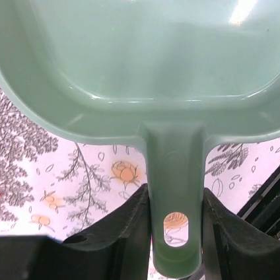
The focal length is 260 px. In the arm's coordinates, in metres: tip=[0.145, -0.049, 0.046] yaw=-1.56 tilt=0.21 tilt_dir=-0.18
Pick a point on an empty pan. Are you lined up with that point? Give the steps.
Empty pan: pixel (171, 66)
Where the gripper would land: (175, 156)
Offset right in the image ≈ -0.001 m
Offset up in the image ≈ 0.063 m
Image right, in the arm's axes = (cos(yaw), sin(yaw)) = (cos(-1.56), sin(-1.56)) = (0.011, -1.000)
Image up, in the arm's axes = (-sin(yaw), cos(yaw)) = (1.000, 0.011)
Move = offset right × image right + offset up × image up = -0.001 × (0.011, -1.000) + 0.063 × (1.000, 0.011) = (0.063, 0.002) m
Target = tip + move = (0.145, -0.049) + (0.063, 0.002) = (0.208, -0.047) m
Length of the move = √(0.063² + 0.002²) = 0.063 m
Lined up (within 0.02 m)? 0.063 ≥ 0.02, so no
